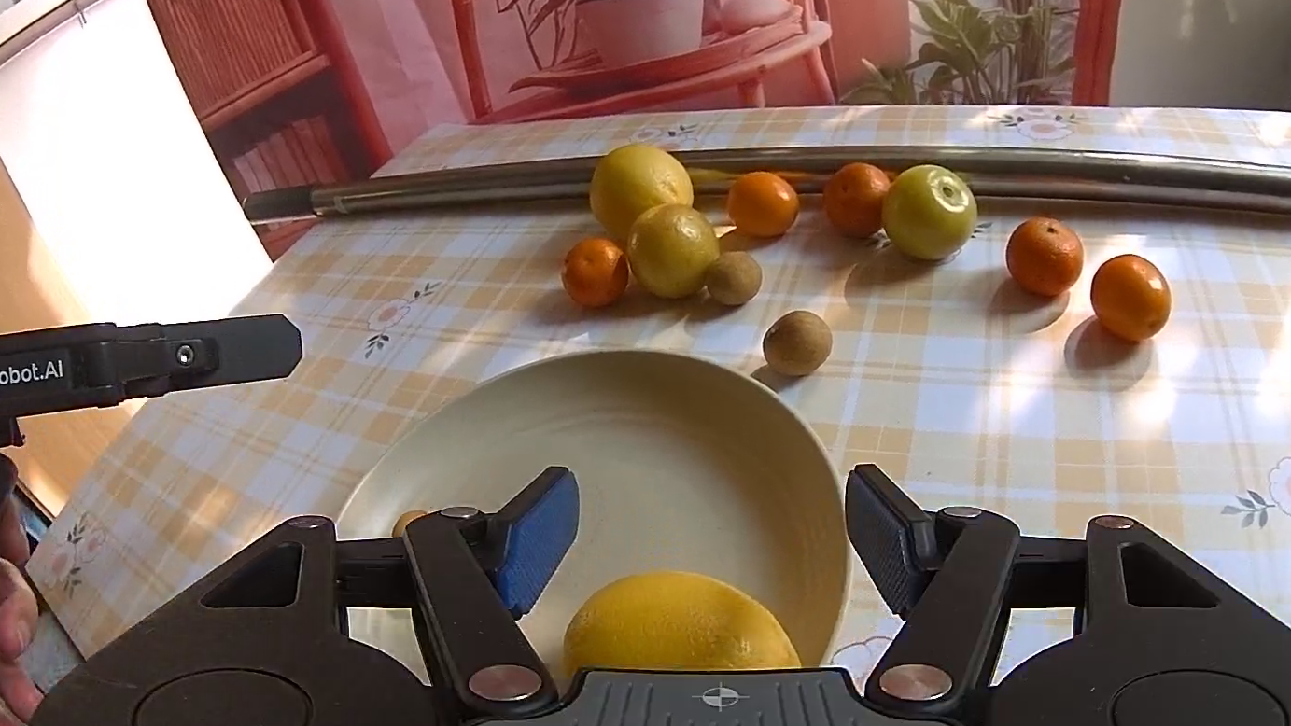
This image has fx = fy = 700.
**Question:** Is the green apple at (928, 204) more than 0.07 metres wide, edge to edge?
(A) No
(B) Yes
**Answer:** A

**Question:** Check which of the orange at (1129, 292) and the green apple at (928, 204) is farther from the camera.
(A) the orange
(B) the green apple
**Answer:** B

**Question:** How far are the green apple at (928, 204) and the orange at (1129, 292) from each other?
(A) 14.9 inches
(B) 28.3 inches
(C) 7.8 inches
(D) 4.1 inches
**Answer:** D

